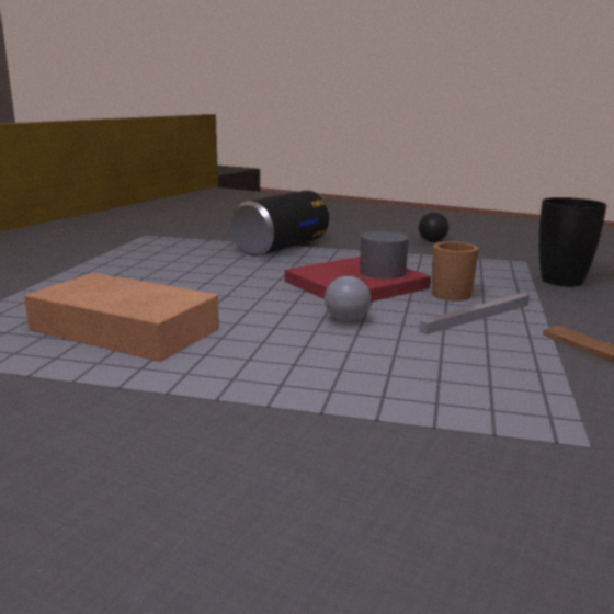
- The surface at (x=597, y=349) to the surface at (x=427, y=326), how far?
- 130 millimetres.
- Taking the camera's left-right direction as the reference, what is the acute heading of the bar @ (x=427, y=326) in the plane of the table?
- 36°.
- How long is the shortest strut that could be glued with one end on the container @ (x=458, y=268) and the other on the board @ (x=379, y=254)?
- 7 millimetres.
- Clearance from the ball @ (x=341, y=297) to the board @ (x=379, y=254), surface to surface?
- 15 millimetres.
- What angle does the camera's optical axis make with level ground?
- 19°.
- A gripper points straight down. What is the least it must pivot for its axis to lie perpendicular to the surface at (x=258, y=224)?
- 90°.
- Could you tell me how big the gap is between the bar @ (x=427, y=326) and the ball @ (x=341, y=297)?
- 44 millimetres.
